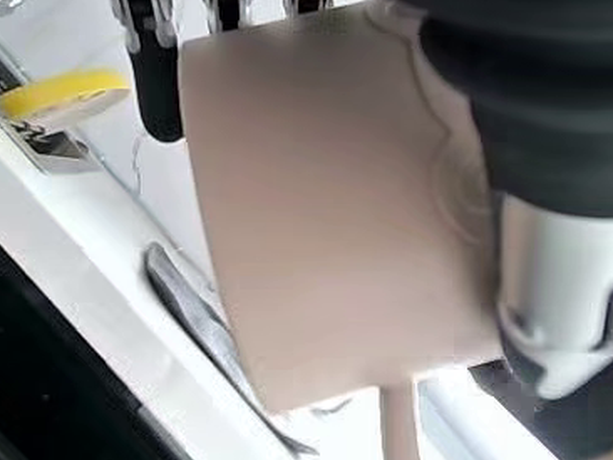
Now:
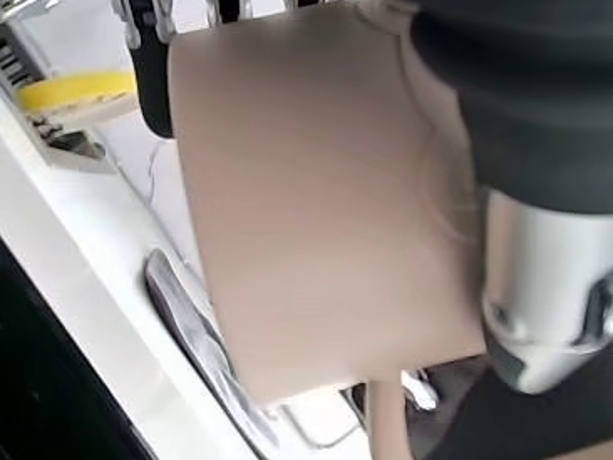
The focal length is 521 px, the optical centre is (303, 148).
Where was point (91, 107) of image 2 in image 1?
[69, 107]
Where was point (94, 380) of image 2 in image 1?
[106, 374]
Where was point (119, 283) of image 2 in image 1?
[122, 277]
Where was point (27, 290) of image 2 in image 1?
[30, 294]
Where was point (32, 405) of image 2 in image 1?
[48, 405]
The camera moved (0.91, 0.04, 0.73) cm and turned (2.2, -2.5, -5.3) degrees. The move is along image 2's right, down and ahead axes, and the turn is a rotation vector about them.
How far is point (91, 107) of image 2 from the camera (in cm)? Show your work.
Match in image 1: (69, 107)
Lens distortion: small
Corrected for the turn = (69, 107) rotated by (-2.2, 2.5, 5.3) degrees = (100, 108)
Disparity in x = 100 − 91 = 9 px, too small to triangulate
Estimated depth ≈ 63.9 cm
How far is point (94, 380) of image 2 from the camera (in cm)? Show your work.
Match in image 1: (106, 374)
Lens distortion: small
Corrected for the turn = (106, 374) rotated by (-2.2, 2.5, 5.3) degrees = (108, 376)
Disparity in x = 108 − 94 = 14 px
Pixels from centre = 108 − 303 = -195 px
Depth = (focal length × move right − pixels from centre × move ahead) ÷ disparity = (521 × 0.91 − (-195) × 0.73) ÷ 14 = (474.11 − (-142.35)) ÷ 14 = 616.46 ÷ 14 = 44.0 cm
